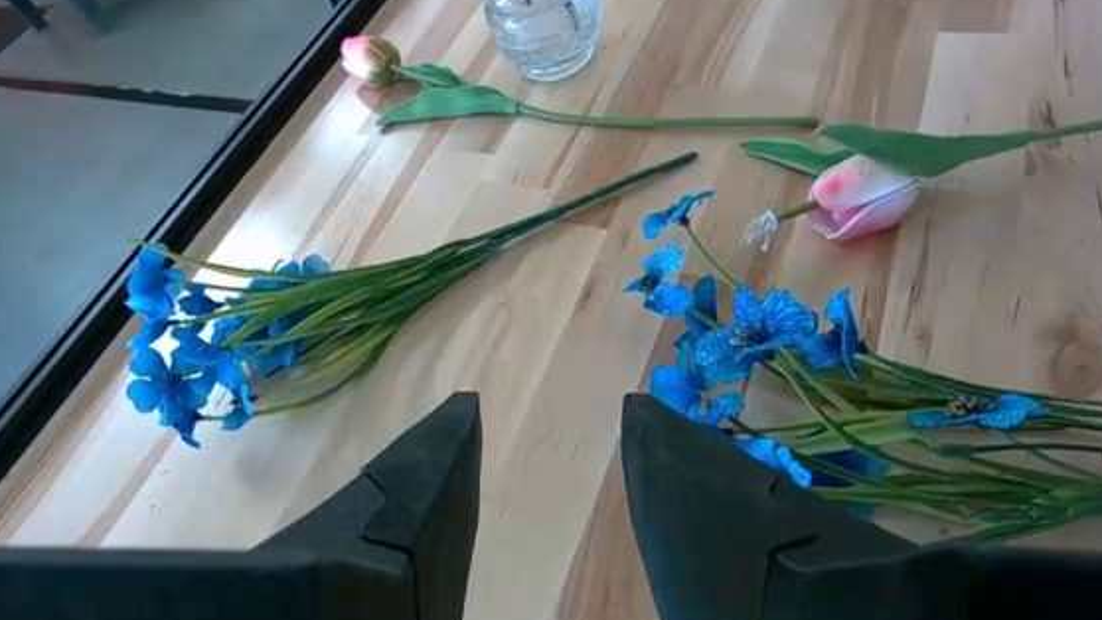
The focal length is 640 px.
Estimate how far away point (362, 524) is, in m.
0.063
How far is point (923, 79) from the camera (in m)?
0.334
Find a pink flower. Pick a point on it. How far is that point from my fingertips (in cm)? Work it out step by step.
Where the fingertips would meet: at (559, 428), depth ≈ 11.0 cm
Pink flower: at (370, 54), depth ≈ 45.2 cm
Forward = object depth - fingertip depth = 45.2 - 11.0 = 34.2 cm
Right of the fingertips ≈ -10.2 cm
Down from the fingertips ≈ -20.5 cm
Total distance = √(forward² + right² + down²) = √(34.2² + (-10.2)² + (-20.5)²) = 41.2 cm
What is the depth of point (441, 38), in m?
0.490
